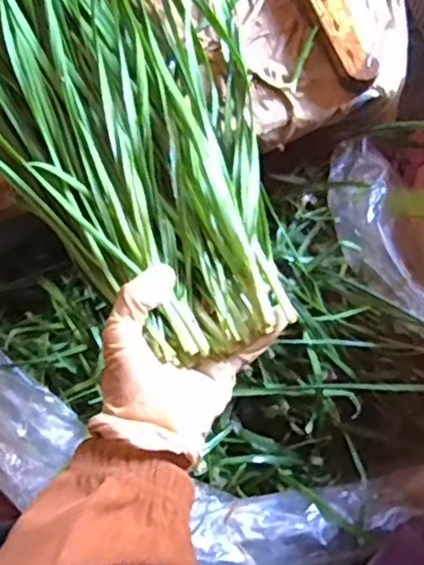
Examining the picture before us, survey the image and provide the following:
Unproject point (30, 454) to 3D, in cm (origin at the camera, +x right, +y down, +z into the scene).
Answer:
(-14.8, 14.0, 52.8)

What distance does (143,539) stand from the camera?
13.03 inches

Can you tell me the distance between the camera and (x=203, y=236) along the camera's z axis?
42.4 centimetres

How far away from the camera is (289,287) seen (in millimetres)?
590

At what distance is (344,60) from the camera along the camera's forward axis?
50.7 cm

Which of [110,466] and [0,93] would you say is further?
[0,93]

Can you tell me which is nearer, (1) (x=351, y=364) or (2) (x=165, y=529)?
(2) (x=165, y=529)

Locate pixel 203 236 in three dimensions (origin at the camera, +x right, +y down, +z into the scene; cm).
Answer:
(-0.6, -2.9, 42.4)

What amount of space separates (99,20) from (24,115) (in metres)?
0.097

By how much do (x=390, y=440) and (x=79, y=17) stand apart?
45.9cm

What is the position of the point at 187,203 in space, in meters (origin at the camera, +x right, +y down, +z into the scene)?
(-0.017, -0.052, 0.432)

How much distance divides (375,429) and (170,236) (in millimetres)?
317

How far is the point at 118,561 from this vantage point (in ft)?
1.049

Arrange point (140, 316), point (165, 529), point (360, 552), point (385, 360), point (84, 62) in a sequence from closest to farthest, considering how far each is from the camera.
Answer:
point (165, 529)
point (140, 316)
point (84, 62)
point (360, 552)
point (385, 360)

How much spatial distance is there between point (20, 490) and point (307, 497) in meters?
0.246

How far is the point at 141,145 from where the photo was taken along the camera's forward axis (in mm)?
451

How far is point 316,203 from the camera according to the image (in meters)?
0.628

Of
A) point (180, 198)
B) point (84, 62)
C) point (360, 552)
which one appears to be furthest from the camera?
point (360, 552)

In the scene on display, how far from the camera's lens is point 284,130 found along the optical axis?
0.523 meters

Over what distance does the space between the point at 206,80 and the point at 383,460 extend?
16.01 inches

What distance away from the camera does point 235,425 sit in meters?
0.605

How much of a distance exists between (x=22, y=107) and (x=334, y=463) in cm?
42.6
